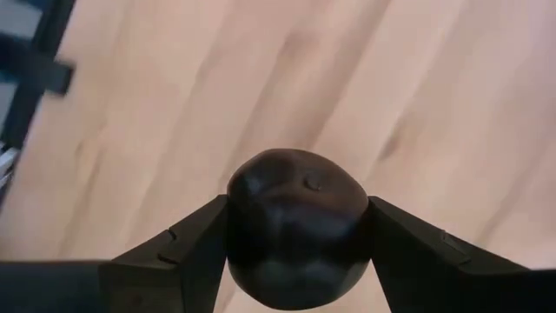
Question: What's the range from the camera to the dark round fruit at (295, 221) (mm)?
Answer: 87

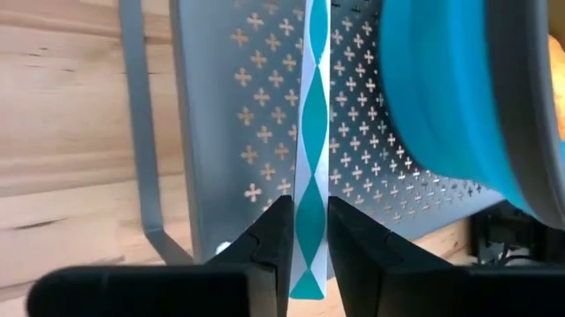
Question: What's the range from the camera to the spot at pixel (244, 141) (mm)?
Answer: 117

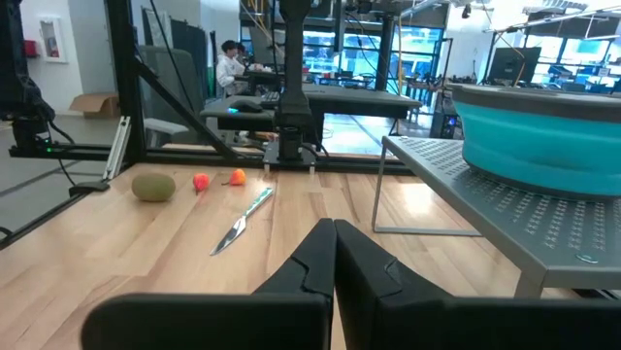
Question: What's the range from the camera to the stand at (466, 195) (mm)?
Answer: 257

